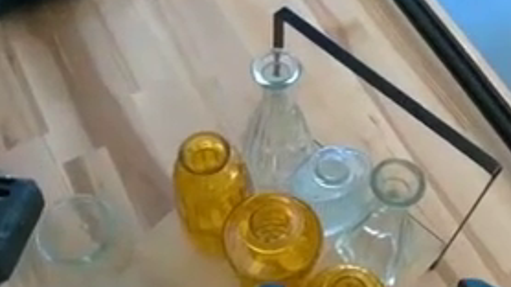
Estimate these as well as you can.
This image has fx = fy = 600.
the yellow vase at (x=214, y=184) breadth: 0.050 m
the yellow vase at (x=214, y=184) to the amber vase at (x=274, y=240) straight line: 0.060 m
